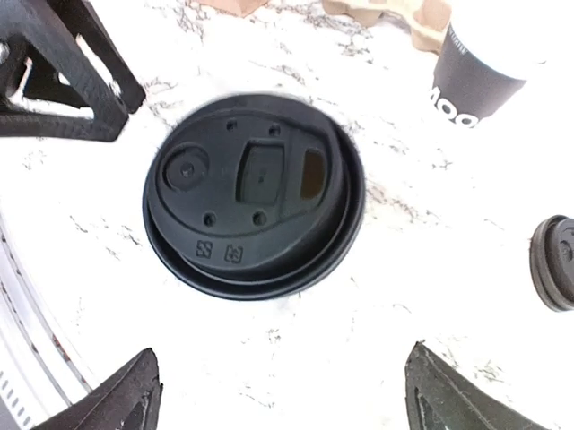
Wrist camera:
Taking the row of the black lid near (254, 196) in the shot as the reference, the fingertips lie below it.
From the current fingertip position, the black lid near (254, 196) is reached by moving 0.01 m to the left, 0.05 m up and 0.03 m forward.
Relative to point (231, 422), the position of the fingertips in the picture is higher.
